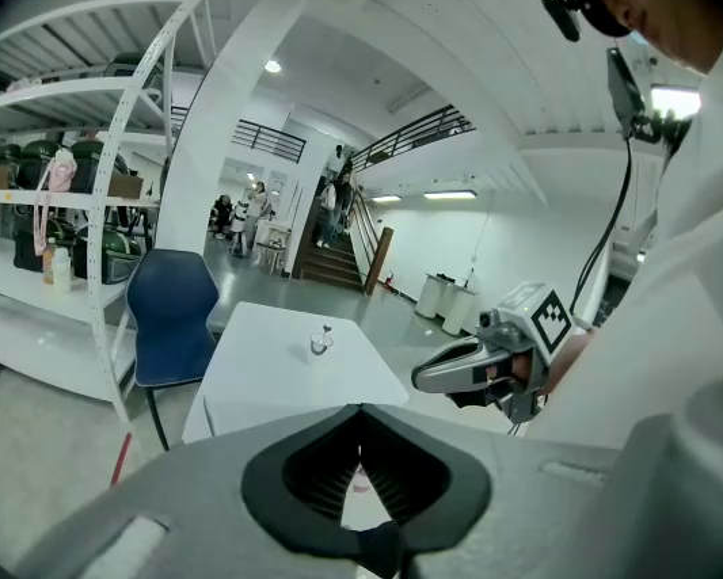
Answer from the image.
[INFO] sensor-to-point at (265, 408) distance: 1.5ft.
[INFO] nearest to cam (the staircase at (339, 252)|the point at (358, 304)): The point at (358, 304).
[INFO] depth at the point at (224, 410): 1.4ft.
